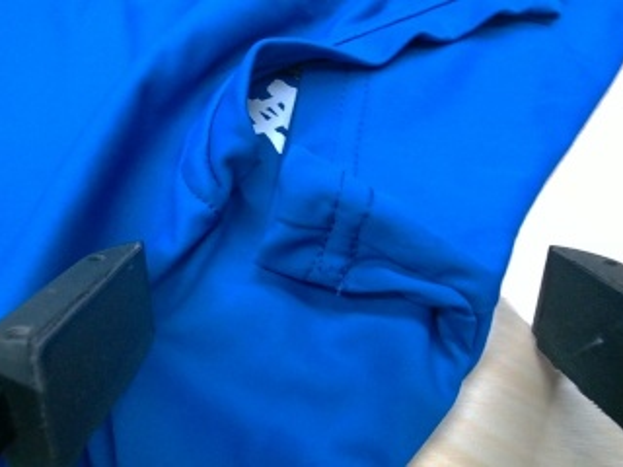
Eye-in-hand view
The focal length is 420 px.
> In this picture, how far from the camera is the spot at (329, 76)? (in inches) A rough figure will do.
I'd say 3in.
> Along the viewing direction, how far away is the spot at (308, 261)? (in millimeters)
Estimated at 69mm.
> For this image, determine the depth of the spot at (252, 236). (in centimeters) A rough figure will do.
Its depth is about 7cm.
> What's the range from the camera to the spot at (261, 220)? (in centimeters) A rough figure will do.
I'd estimate 7cm.
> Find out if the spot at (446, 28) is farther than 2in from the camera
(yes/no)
Yes.
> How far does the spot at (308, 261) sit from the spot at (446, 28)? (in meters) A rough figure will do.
I get 0.06m.
